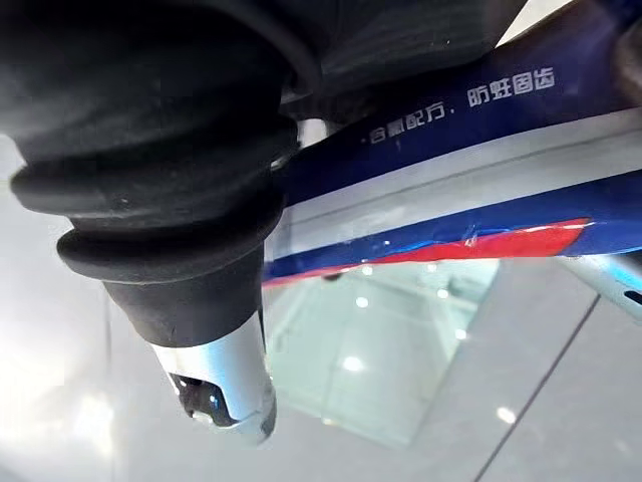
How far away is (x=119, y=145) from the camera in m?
0.04

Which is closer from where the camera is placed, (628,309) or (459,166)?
(459,166)

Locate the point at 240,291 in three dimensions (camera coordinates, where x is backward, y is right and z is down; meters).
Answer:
(-0.072, -0.017, 0.009)

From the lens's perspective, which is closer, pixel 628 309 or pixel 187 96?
pixel 187 96

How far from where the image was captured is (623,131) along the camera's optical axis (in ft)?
0.21

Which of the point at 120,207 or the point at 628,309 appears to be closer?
the point at 120,207

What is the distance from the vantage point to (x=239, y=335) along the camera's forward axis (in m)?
0.08

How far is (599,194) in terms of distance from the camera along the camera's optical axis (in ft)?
0.22

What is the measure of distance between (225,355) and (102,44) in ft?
0.23

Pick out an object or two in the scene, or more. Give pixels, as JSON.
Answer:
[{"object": "tube", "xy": [451, 202]}]

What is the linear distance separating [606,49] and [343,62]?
5.5 centimetres

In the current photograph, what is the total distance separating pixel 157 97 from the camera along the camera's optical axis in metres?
0.04

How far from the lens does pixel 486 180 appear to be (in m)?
0.07

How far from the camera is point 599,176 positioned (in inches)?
2.58

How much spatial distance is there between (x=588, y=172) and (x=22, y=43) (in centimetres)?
10.0

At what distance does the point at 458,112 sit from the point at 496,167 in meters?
0.01

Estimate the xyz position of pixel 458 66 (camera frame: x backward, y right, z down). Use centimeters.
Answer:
(-7.0, 3.4, -4.4)

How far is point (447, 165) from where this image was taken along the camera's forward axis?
74mm
